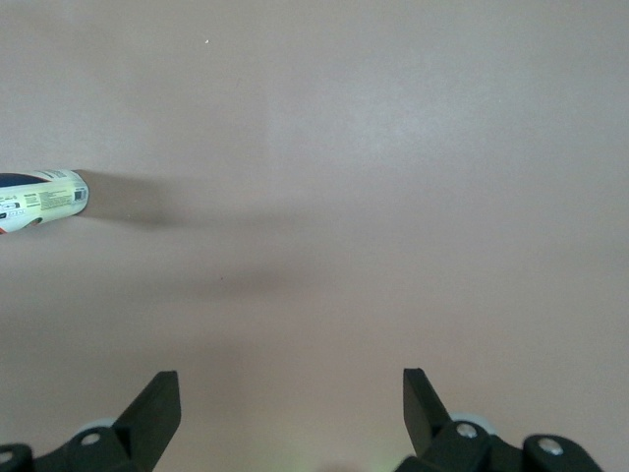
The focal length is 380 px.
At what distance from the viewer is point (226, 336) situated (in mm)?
650

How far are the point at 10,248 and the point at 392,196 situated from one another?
63.4 cm

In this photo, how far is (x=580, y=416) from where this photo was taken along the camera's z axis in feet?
2.17

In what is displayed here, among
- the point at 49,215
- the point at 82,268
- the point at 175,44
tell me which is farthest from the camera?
the point at 82,268

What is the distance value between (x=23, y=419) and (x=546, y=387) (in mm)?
933

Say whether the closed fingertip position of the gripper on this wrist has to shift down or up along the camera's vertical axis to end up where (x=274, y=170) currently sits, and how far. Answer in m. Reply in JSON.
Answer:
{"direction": "up", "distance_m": 0.164}

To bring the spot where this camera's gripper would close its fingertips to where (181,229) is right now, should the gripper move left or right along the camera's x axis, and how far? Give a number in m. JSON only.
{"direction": "left", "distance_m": 0.209}

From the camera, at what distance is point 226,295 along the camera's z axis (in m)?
0.64

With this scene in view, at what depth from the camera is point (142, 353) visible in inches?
25.92

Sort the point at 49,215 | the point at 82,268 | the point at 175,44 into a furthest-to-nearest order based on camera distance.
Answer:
the point at 82,268 → the point at 175,44 → the point at 49,215

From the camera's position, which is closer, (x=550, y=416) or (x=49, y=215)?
(x=49, y=215)

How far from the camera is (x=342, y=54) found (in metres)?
0.56

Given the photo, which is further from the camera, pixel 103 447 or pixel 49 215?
pixel 49 215

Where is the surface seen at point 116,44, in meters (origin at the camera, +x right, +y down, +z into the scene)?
(-0.300, -0.289, 0.565)

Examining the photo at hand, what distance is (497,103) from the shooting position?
22.36 inches

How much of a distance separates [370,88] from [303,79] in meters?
0.10

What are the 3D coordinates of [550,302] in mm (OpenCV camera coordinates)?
(388, 107, 625)

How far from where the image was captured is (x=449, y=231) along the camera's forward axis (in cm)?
60.6

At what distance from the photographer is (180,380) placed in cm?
66.6

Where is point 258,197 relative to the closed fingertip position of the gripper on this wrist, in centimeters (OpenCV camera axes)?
(-8.1, -12.4, 44.0)

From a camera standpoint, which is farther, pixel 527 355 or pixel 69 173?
pixel 527 355

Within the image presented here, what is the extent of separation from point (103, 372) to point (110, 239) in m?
0.24

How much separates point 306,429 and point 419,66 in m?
0.63

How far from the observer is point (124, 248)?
624 mm

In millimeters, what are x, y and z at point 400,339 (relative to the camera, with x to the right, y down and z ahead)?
(142, 173, 643)

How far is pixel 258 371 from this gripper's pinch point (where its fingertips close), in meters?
0.53

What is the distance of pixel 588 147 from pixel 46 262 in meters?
0.89
